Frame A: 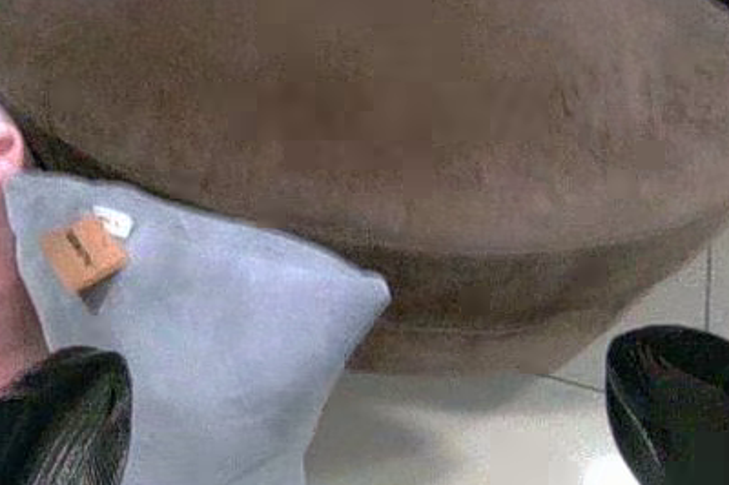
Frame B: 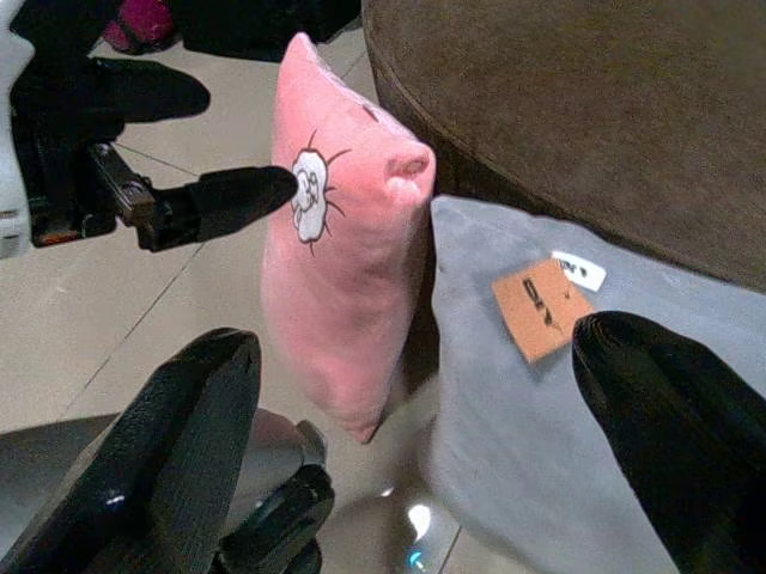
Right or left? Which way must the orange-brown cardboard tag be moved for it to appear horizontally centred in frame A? right
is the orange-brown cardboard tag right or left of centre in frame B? right
